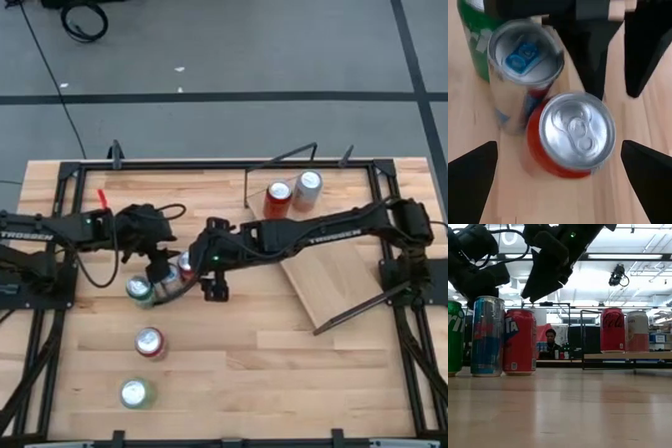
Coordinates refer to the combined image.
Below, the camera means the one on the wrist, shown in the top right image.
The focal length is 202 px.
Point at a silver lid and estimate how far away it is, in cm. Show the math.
Pixel: (572, 134)
Edges: (577, 91), (577, 172)
Span in pixels = 172 - 91 = 81 px
True span ≈ 5.5 cm
Distance = focal length · true span / span in pixels = 202 · 5.5 / 81 = 13.7 cm
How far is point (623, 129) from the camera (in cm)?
27.9
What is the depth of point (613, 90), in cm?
29.6
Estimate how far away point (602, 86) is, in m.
0.154
